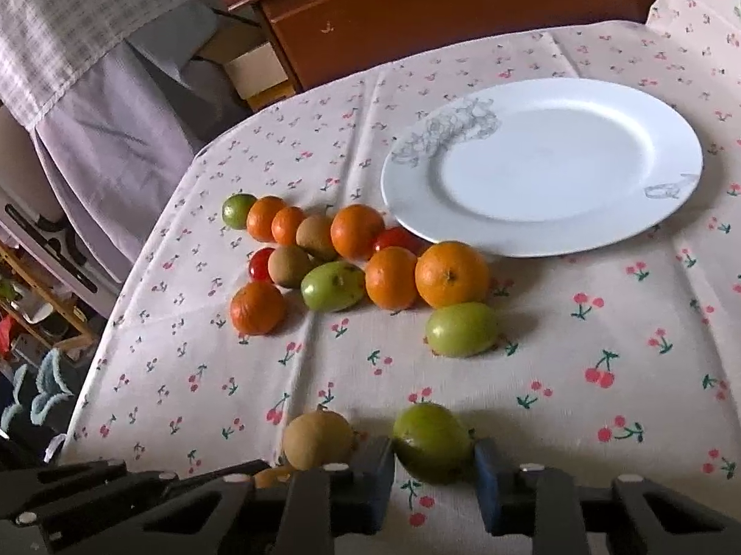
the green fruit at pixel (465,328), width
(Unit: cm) 3.0cm
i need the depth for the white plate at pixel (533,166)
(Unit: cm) 25.9cm
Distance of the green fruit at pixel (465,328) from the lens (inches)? 7.4in
